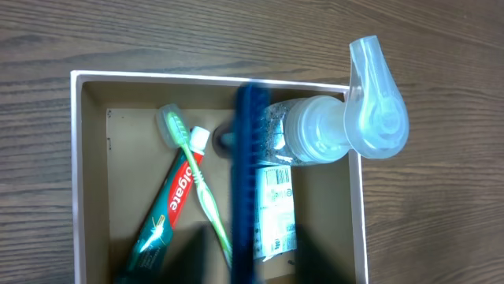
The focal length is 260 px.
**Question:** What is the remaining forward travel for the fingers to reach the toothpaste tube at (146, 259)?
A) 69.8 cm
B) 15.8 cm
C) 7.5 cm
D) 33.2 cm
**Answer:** C

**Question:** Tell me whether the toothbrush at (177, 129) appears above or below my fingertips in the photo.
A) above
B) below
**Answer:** A

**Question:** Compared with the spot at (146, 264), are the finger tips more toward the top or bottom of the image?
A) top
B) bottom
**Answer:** A

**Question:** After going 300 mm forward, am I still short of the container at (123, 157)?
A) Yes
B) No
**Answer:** B

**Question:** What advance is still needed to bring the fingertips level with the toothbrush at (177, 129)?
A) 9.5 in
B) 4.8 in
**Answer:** B

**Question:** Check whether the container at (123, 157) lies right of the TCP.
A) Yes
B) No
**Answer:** B

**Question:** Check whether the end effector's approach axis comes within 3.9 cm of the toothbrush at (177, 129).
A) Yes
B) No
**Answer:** B

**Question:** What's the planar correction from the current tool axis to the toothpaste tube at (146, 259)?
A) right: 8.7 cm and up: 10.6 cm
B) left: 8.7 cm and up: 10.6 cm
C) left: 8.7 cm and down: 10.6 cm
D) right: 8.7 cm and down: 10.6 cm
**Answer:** C

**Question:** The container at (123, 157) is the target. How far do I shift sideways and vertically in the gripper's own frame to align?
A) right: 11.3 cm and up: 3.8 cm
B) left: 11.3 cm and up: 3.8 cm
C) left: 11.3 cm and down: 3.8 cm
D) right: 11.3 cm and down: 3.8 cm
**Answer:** C

